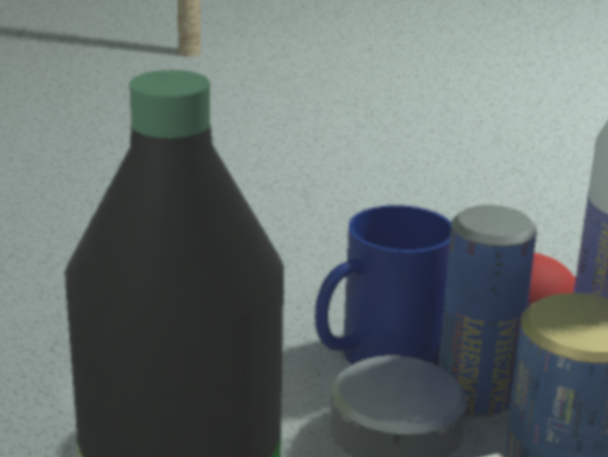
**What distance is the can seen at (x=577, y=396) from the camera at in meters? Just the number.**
0.665

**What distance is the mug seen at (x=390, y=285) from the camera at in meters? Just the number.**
0.791

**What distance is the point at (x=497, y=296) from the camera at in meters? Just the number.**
0.741

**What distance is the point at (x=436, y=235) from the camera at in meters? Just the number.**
0.837

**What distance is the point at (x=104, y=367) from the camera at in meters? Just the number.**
0.447

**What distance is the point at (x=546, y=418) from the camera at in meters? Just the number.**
0.679

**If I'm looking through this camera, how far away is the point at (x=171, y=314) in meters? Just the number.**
0.431

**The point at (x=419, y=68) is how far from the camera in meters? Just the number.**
1.432

